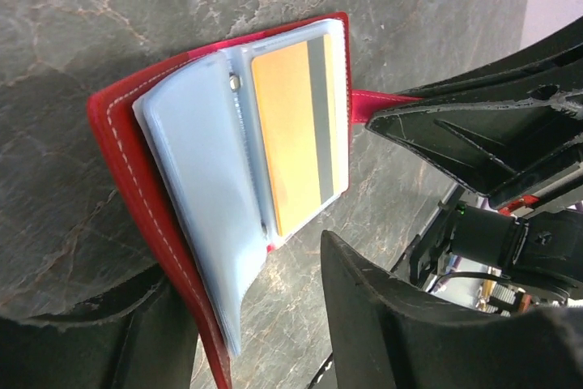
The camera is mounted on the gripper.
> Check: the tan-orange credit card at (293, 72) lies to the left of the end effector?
no
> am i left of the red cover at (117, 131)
no
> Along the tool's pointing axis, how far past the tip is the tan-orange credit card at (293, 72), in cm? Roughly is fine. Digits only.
6
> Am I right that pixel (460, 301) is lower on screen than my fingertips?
yes
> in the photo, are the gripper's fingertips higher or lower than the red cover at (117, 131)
lower
